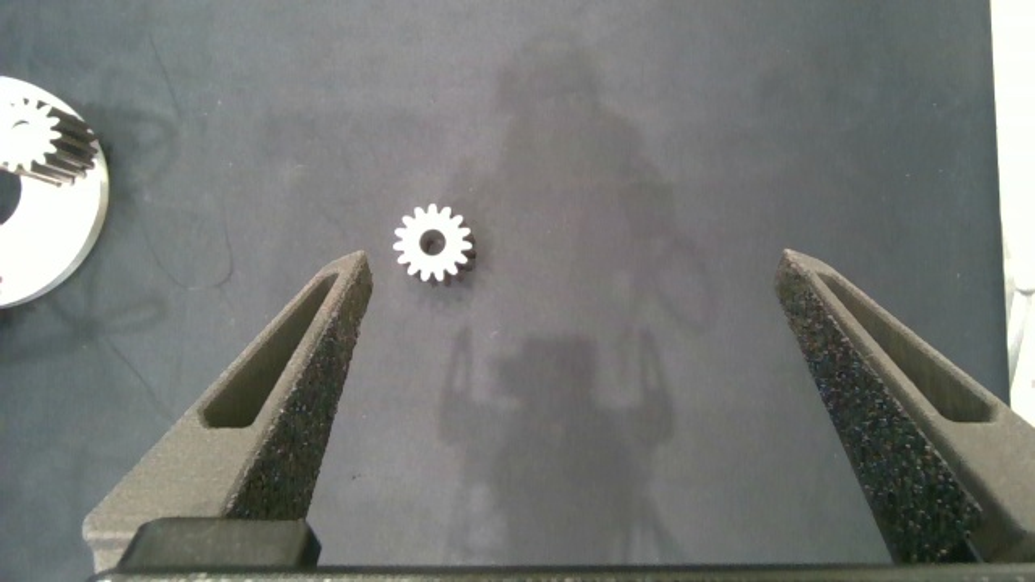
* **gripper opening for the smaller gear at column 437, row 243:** 0.041 meters
